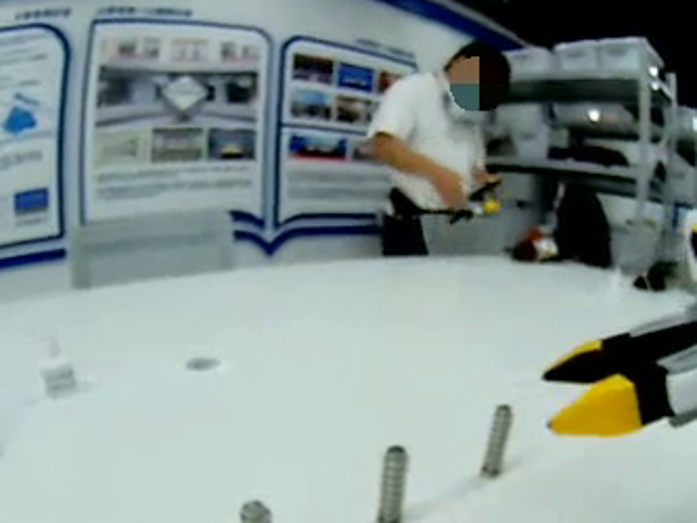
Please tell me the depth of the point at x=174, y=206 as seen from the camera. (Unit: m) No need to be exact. 2.09
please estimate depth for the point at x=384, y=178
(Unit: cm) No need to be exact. 279
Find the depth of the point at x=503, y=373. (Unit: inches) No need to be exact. 20
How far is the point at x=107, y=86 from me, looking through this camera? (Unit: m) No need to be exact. 1.79
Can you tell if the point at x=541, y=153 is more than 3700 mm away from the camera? no
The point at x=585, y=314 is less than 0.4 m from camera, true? no
